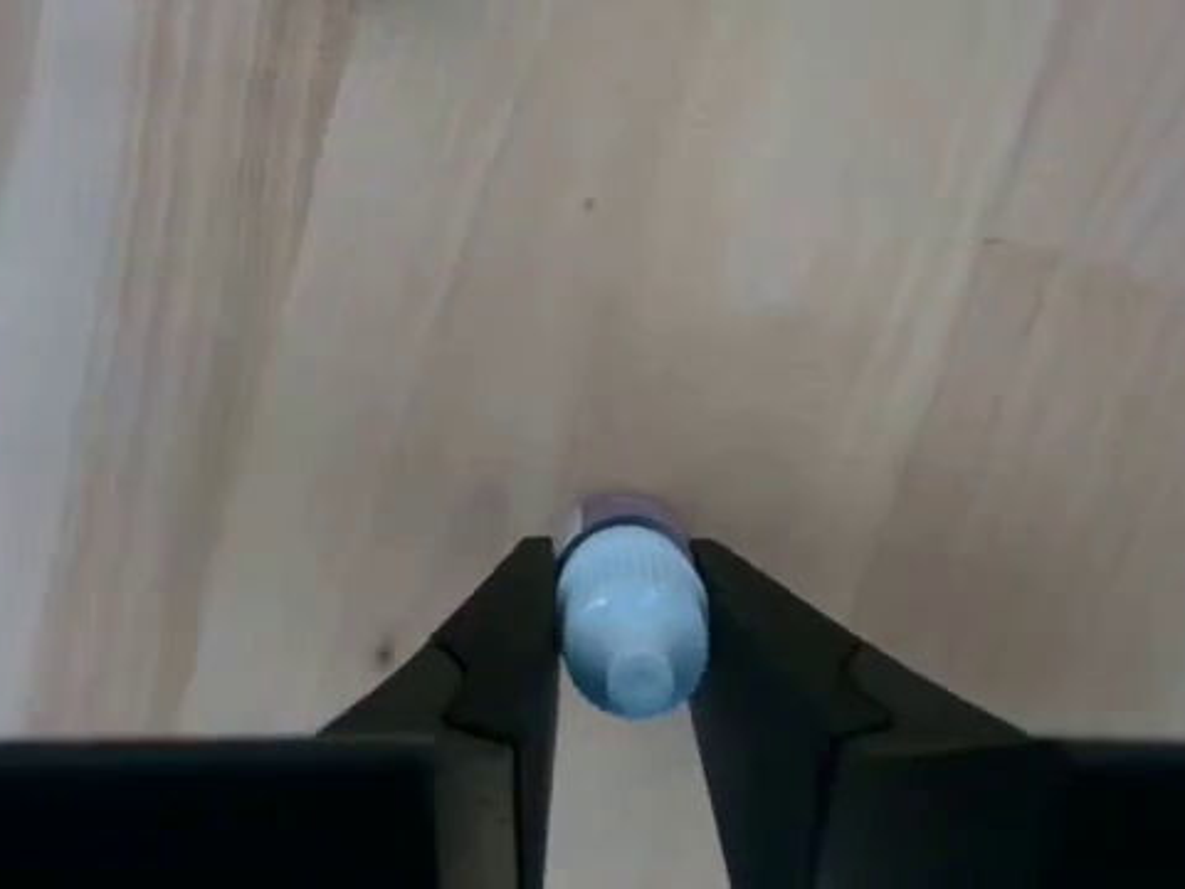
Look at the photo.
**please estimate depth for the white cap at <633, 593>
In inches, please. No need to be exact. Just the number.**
3

